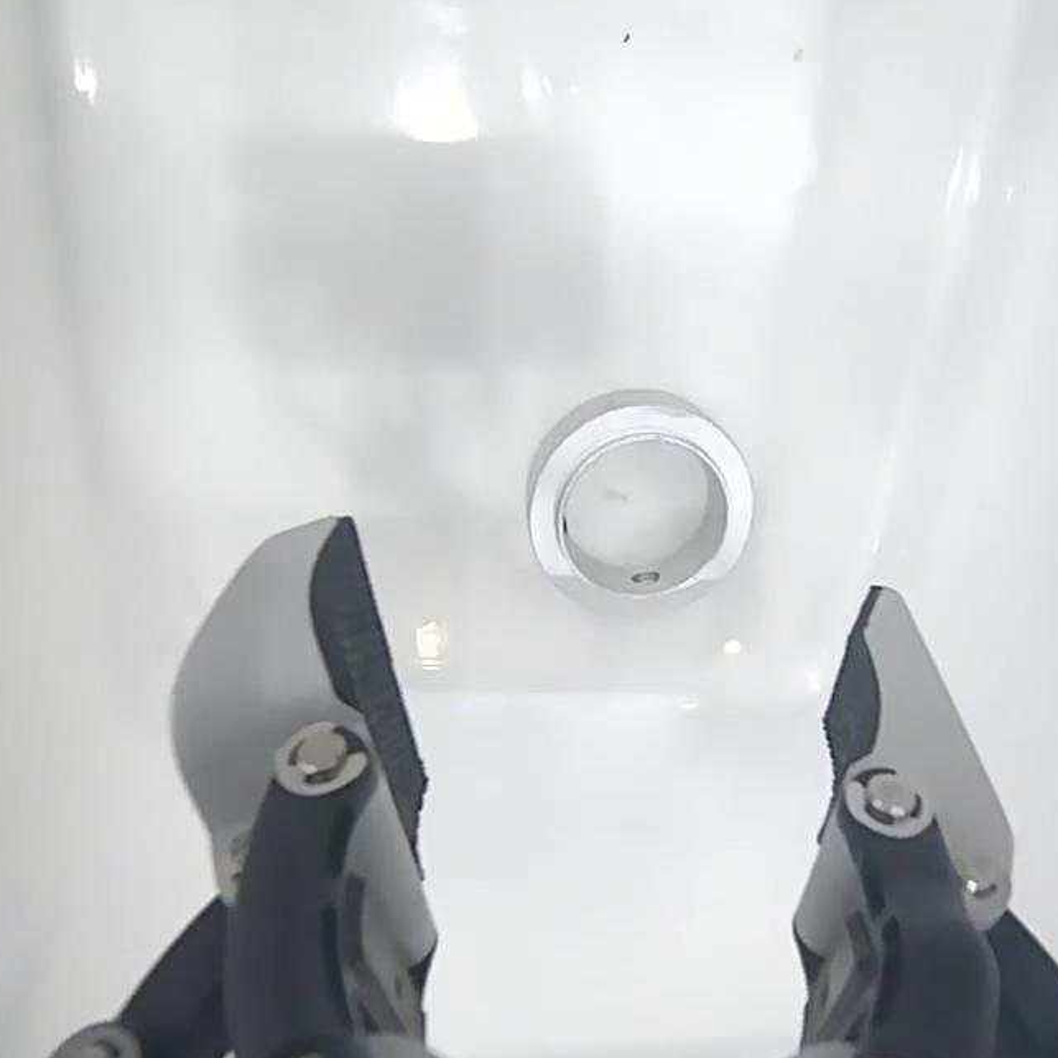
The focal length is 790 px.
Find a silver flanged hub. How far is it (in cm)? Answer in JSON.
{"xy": [637, 482], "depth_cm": 17.8}
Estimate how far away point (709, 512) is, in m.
0.184
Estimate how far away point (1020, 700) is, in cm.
22.7
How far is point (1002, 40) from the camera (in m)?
0.149
